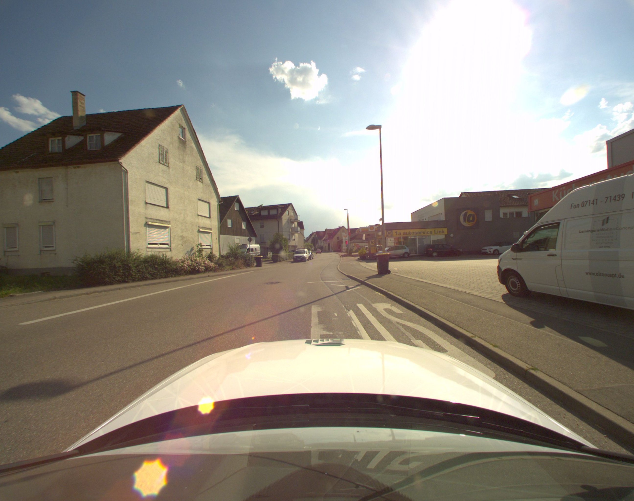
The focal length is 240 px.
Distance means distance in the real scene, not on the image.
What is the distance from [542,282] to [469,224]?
26.8 meters

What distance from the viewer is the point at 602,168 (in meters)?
7.13

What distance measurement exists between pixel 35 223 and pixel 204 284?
11.8 meters

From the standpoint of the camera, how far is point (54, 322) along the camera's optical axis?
5517 mm

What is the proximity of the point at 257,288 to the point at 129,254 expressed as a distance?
26.3 ft

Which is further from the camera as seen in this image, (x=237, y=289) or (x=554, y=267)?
(x=237, y=289)

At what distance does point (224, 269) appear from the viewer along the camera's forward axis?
1851cm

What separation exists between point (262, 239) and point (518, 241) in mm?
50412

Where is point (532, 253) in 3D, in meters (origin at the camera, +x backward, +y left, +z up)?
(-5.47, -4.86, -0.10)

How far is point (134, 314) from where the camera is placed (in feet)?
19.9

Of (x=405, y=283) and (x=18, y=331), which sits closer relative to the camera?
(x=18, y=331)

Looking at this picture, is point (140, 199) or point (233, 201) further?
point (233, 201)

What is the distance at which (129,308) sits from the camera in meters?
6.74

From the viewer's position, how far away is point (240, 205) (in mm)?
38190

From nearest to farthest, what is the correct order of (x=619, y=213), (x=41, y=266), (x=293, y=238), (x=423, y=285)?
(x=619, y=213) → (x=423, y=285) → (x=41, y=266) → (x=293, y=238)

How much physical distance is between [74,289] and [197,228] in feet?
33.7

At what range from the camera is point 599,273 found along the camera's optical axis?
163 inches

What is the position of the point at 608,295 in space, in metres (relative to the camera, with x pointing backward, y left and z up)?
(-4.06, -4.91, -0.79)

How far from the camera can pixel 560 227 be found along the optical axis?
4.85 m

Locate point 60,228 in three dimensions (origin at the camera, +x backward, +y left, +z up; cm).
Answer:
(-1368, 1505, 119)

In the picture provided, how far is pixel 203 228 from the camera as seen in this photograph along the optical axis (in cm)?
2079

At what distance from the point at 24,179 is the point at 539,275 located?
24289 millimetres

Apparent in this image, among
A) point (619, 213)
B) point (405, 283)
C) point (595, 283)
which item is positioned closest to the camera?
point (619, 213)
